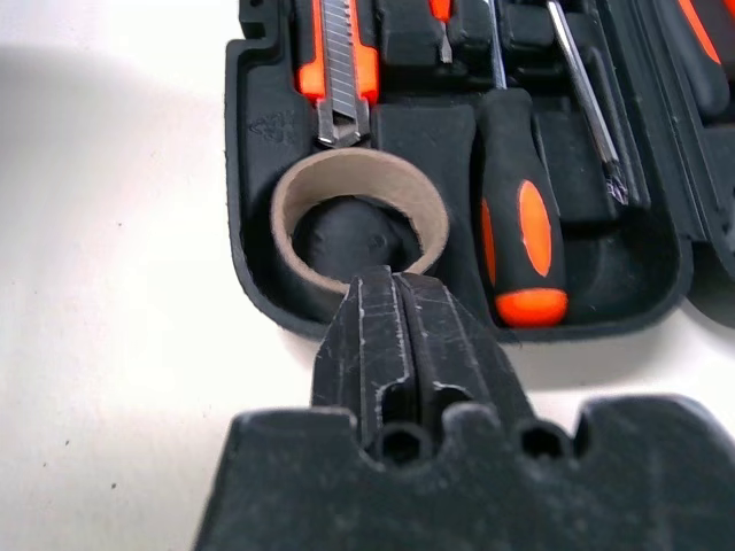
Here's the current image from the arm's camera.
[request] Any idea how far the spot at (524, 17) is from the tape roll @ (358, 218) (centimetres)? Just the number.
[reply] 10.6
[request] the spot at (428, 290) or the tape roll @ (358, 218) nearer to camera
[reply] spot at (428, 290)
[request] is the spot at (674, 155) closer than 10 cm to the camera
True or false?
[reply] false
[request] Tell which is farther away: the spot at (371, 45) or the spot at (521, 276).
[reply] spot at (371, 45)
[request] Find the real distance, not the image one, between the spot at (267, 346) and the spot at (428, 290). In centimetres, please. Just the number.
[reply] 8.4
[request] Tell me how far into the scene the spot at (37, 502) sits, measured from the camera. In centimetres, please. Just the number.
[reply] 13.4
[request] Work out which of the spot at (524, 17) and the spot at (267, 346) is closer to the camera.
[reply] spot at (267, 346)
